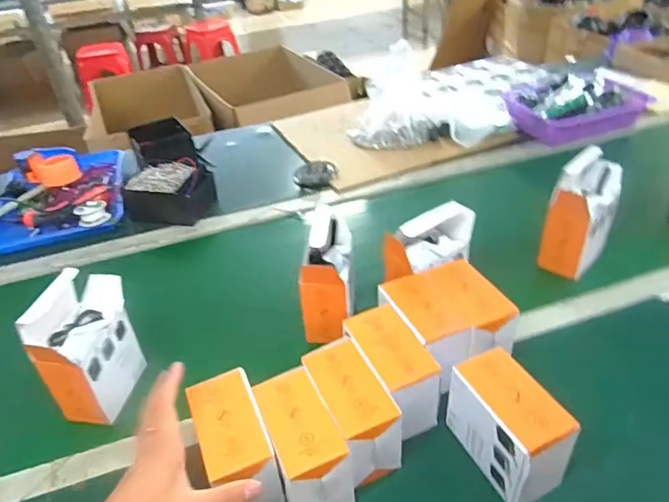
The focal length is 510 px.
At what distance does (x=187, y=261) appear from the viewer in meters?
0.959

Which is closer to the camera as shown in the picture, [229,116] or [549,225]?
[549,225]

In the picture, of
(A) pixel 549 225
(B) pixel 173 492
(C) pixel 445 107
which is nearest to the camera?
(B) pixel 173 492

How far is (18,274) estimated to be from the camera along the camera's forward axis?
95.9 centimetres

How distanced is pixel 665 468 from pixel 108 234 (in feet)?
3.067

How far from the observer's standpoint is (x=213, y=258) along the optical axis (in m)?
0.975

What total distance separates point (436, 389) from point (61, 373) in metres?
0.448

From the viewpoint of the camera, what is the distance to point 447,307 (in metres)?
0.624

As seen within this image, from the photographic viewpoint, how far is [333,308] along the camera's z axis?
0.677 m

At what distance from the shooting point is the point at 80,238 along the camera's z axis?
97.3 centimetres

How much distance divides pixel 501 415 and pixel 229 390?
0.271m

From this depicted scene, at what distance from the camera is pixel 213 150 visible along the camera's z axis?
122.9cm

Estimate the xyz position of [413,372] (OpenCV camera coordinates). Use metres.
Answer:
(0.082, 0.126, 0.537)

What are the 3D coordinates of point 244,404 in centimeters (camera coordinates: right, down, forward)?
(-9.2, 15.5, 51.7)

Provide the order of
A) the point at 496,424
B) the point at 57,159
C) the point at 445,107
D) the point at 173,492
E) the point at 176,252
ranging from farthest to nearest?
the point at 445,107, the point at 57,159, the point at 176,252, the point at 496,424, the point at 173,492

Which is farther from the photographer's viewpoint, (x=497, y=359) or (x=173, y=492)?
(x=497, y=359)

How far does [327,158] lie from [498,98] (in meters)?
0.495

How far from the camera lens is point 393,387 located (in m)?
0.529

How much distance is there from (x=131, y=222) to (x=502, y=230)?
70.8 cm

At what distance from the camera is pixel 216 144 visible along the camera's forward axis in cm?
126.6

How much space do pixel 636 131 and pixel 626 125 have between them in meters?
0.146

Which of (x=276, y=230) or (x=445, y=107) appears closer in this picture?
(x=276, y=230)

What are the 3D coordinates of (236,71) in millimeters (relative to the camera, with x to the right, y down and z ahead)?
(-431, -787, 2232)
